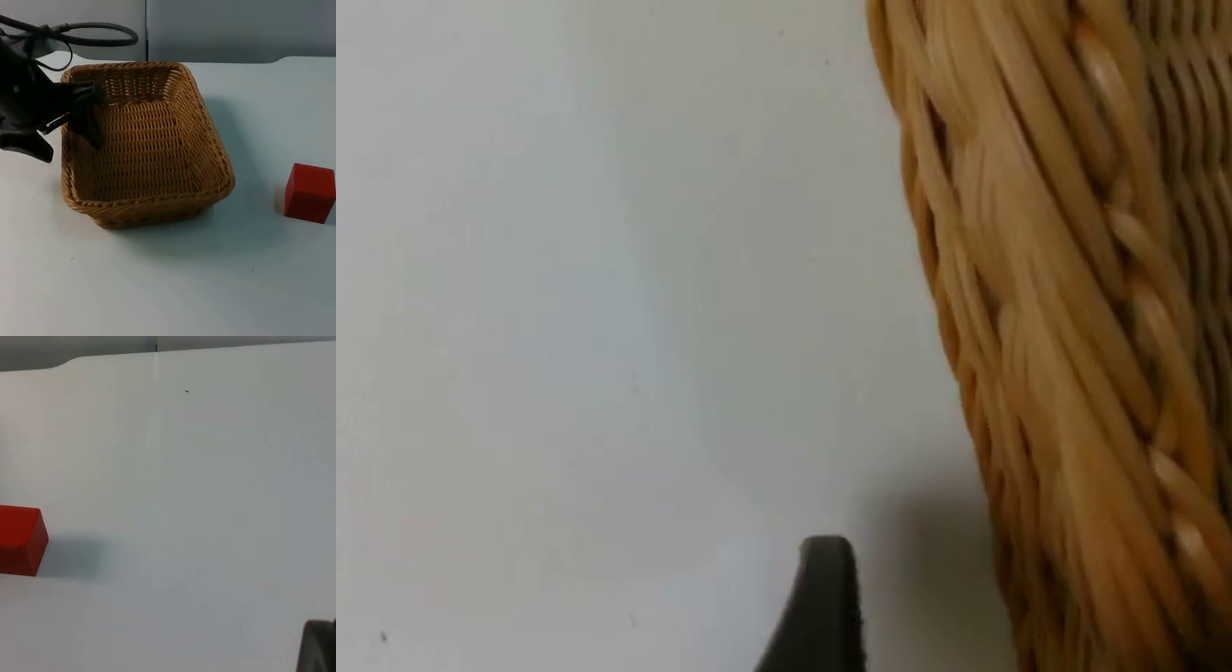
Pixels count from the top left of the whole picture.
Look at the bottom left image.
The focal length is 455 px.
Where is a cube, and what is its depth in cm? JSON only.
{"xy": [11, 539], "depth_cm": 42.0}
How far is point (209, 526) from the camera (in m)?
0.496
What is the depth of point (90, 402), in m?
0.649
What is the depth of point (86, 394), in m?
0.664
